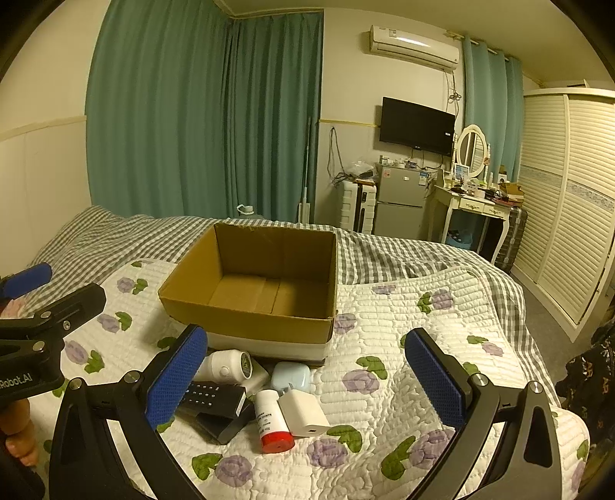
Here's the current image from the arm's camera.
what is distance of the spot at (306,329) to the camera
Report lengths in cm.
24.9 cm
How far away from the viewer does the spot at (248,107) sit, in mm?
1912 mm
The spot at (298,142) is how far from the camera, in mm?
2038 mm
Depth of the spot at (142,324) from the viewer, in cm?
31.8 cm
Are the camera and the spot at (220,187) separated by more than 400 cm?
no
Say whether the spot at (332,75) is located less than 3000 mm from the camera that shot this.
yes
